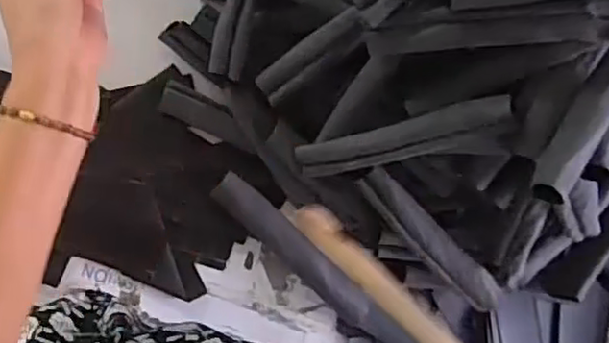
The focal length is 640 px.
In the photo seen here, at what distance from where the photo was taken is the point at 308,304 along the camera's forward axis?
0.688 m

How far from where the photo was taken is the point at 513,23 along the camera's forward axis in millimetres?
521

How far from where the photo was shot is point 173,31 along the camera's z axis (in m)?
0.617

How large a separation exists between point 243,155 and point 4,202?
320 mm

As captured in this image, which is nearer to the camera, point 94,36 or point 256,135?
point 94,36

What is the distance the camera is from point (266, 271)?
2.217ft

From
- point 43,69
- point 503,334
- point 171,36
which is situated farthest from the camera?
point 503,334

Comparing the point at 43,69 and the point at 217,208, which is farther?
the point at 217,208

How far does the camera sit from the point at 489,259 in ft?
2.216

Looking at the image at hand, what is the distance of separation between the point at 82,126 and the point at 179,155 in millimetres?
243

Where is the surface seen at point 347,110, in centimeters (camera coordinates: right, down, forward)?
(3.6, -5.7, 60.9)

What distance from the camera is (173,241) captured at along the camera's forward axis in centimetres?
64.0

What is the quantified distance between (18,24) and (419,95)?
347 mm

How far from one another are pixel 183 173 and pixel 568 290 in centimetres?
38.7

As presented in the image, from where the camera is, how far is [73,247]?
60.7 centimetres

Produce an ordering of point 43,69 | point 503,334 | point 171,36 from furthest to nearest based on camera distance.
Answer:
point 503,334 > point 171,36 > point 43,69

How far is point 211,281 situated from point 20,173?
1.057 ft

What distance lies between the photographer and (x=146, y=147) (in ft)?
2.038

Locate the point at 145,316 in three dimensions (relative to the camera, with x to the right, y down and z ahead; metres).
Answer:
(-0.159, 0.144, 0.634)

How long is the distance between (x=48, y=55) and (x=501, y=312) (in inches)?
21.49

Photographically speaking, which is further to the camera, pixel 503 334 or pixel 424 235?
pixel 503 334

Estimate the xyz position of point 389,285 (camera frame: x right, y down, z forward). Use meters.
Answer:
(0.039, 0.056, 0.341)

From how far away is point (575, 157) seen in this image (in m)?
0.516
